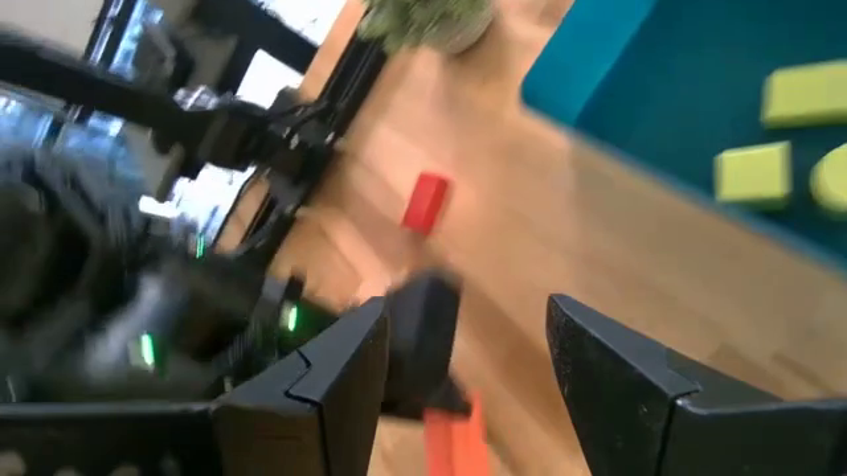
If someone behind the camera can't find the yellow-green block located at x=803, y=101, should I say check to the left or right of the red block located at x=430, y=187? right
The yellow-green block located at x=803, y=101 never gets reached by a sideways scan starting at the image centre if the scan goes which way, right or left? left
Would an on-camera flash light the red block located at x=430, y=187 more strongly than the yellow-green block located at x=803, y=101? no
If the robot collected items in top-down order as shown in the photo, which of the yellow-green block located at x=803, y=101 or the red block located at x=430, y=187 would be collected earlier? the yellow-green block
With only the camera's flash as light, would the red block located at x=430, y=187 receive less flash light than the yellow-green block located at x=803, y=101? yes
